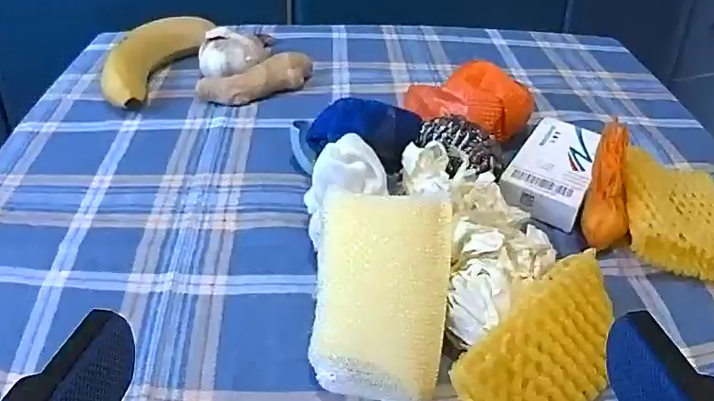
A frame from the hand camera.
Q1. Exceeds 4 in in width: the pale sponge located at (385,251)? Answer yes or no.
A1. No

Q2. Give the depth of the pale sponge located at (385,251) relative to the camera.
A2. 8.8 in

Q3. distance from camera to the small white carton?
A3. 12.3 in

